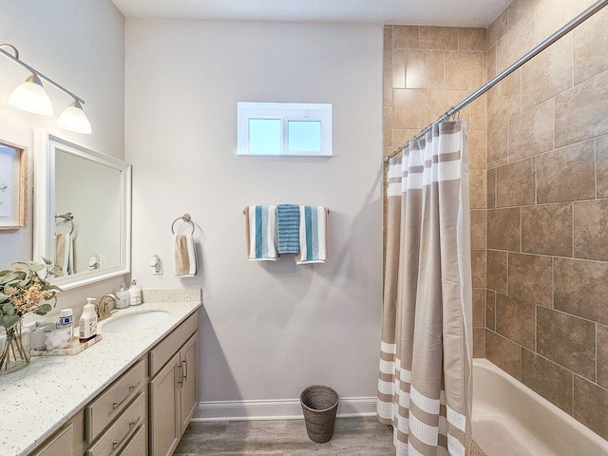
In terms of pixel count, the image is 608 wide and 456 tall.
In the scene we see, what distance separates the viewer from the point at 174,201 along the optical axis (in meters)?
1.73

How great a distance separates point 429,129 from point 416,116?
735mm

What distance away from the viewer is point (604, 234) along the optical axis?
3.72ft

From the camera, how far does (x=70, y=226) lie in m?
1.29

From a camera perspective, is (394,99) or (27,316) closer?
(27,316)

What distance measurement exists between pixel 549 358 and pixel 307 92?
214 centimetres

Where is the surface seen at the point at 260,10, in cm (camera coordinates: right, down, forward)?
(-28, -142, 164)

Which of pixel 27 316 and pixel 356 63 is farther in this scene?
pixel 356 63

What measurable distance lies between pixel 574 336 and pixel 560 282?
262 mm

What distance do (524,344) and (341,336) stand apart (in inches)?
43.0

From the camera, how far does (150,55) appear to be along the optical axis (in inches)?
67.4

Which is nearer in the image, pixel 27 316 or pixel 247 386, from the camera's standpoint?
pixel 27 316

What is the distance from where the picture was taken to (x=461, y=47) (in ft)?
5.83

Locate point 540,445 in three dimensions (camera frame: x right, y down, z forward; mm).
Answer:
(1275, 1172, 1360)

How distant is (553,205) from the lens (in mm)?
1346

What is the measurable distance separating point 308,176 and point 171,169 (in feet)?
3.08

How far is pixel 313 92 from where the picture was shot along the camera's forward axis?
1758 mm

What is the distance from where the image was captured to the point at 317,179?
176 centimetres

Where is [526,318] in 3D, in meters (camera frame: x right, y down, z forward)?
(1.33, 0.54, 1.50)

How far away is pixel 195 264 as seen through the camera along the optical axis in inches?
64.7

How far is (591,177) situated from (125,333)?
233 cm
